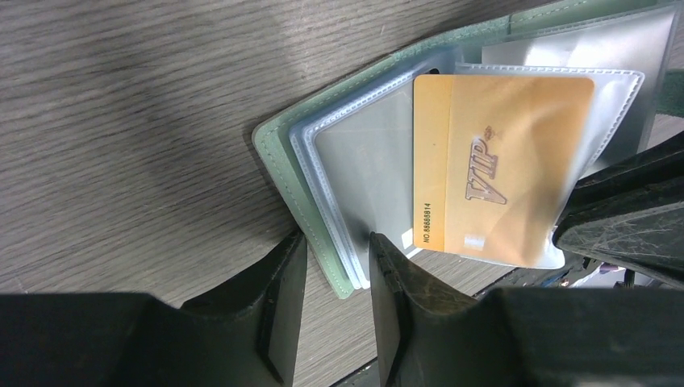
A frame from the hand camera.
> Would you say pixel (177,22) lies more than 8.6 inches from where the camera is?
No
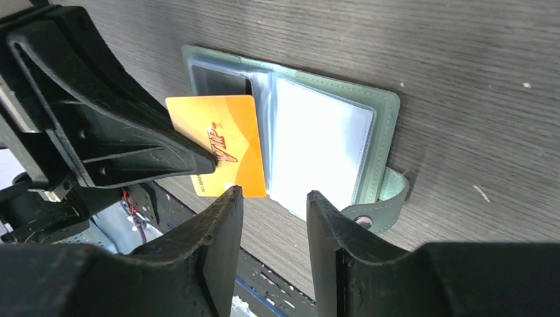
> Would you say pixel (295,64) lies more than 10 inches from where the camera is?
No
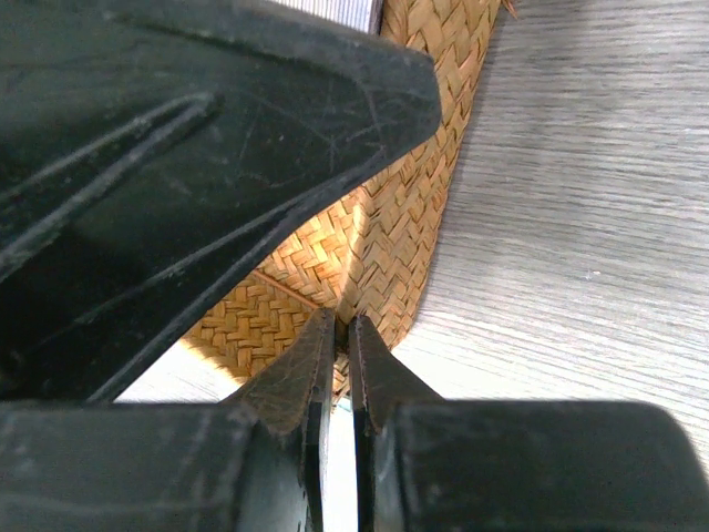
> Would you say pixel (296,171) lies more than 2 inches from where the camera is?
Yes
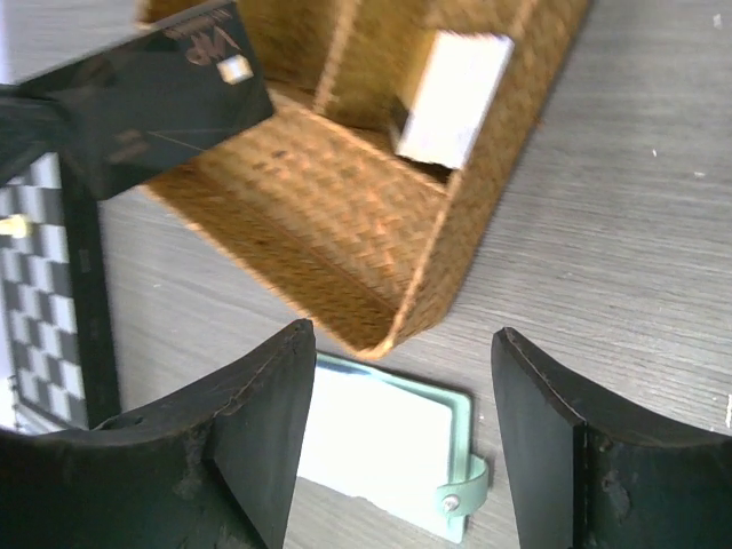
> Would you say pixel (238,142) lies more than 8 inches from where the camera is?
Yes
